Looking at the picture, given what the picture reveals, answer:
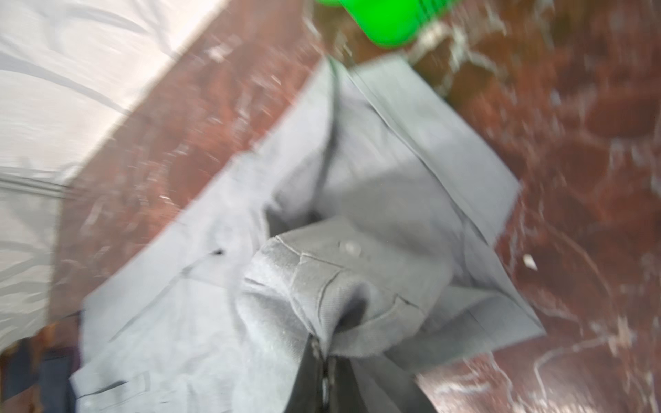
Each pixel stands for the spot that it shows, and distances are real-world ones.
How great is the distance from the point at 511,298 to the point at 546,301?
0.089 feet

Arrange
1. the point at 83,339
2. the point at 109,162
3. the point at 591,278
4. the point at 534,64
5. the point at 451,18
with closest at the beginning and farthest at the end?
1. the point at 591,278
2. the point at 534,64
3. the point at 451,18
4. the point at 83,339
5. the point at 109,162

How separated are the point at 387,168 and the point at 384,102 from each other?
53mm

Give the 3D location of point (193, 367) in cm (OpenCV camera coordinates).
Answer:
(-15.1, 17.6, 27.6)

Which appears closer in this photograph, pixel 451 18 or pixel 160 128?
pixel 451 18

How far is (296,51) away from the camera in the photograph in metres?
0.299

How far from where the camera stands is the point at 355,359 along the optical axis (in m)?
0.090

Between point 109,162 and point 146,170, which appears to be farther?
point 109,162

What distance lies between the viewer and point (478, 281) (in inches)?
6.18

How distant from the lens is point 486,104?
184 millimetres

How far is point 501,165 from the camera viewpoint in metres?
0.160

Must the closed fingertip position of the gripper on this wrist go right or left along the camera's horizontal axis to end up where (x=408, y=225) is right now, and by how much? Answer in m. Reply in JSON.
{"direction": "right", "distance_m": 0.070}

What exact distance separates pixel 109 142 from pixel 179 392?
0.561 m

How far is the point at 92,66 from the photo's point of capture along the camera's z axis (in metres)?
0.481

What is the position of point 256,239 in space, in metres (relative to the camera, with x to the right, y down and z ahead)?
(-0.069, 0.030, 0.245)

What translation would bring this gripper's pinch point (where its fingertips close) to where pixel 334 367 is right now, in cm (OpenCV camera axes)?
(0.5, -0.4, -2.2)

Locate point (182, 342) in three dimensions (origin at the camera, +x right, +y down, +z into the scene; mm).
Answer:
(-176, 159, 294)

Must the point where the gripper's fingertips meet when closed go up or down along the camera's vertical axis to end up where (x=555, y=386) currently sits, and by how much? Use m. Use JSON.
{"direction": "down", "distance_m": 0.049}

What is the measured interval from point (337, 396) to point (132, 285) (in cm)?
45.3

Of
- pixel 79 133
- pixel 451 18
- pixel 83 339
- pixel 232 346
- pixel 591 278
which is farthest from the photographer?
pixel 79 133

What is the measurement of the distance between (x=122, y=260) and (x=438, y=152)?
1.735ft

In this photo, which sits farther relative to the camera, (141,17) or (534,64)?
(141,17)

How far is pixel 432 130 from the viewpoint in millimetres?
179

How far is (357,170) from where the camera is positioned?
8.08 inches

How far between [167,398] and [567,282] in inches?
16.34

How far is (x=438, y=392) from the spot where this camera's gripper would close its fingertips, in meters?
0.132

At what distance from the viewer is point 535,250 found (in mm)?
155
